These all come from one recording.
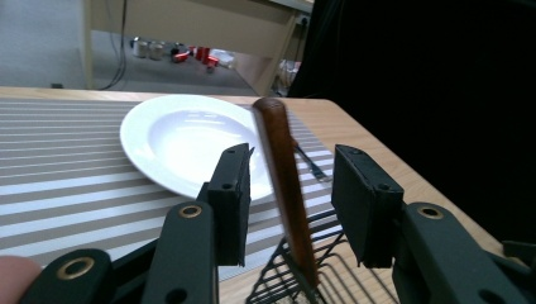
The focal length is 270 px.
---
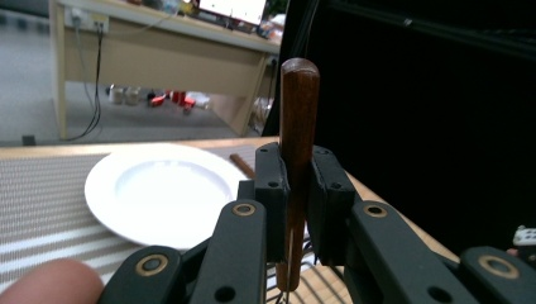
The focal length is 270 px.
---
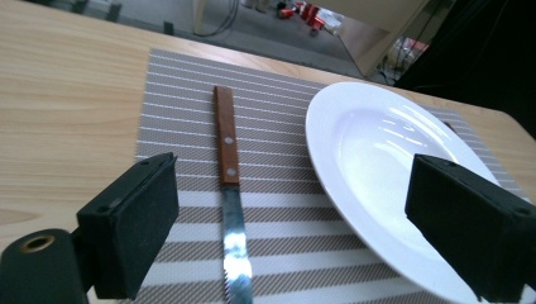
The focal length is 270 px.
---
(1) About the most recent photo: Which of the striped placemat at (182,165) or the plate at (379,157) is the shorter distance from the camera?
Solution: The striped placemat is in front.
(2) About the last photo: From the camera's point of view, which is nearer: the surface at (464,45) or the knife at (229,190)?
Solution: The nearer one is the knife at (229,190).
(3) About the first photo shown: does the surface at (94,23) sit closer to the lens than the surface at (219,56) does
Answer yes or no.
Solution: yes
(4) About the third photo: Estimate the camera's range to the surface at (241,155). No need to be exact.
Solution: About 0.2 meters from the camera.
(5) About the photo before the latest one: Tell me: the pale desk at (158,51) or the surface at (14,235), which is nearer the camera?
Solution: That would be the surface at (14,235).
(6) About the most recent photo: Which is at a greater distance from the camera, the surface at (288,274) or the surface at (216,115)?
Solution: The surface at (216,115) is further away.
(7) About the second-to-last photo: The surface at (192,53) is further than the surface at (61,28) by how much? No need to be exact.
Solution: 0.4 meters.
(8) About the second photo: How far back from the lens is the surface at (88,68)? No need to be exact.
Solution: I'd say 1.4 meters.
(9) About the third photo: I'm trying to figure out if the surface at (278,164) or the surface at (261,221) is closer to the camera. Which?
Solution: The surface at (261,221) is the nearer one.
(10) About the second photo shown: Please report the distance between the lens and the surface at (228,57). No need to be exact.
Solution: 1.8 meters from the camera.
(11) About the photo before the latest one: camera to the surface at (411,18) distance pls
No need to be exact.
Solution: It's 1.1 meters away.
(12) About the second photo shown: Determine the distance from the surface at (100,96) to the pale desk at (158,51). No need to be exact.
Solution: Looks like 0.8 meters.
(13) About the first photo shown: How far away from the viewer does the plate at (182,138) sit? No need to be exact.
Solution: It's 0.4 meters away.
